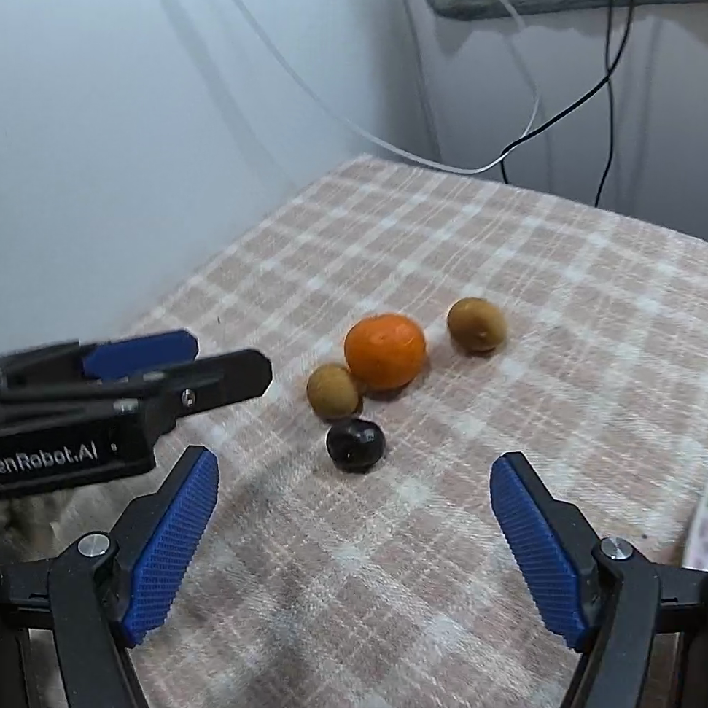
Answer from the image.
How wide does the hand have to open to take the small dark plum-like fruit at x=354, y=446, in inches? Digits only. 1.0
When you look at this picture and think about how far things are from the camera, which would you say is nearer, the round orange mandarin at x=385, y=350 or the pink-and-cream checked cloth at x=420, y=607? pink-and-cream checked cloth
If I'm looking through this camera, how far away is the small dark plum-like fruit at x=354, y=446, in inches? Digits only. 7.4
